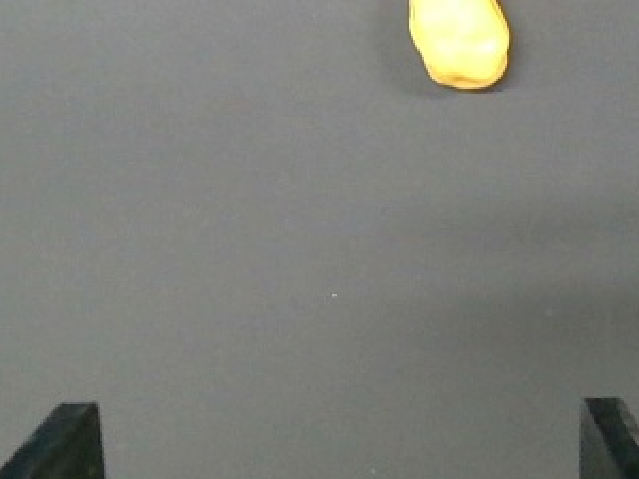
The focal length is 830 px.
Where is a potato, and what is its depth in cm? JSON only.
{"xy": [461, 20], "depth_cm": 54.6}
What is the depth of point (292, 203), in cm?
61.1
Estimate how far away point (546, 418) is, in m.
0.632
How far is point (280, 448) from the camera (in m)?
0.643
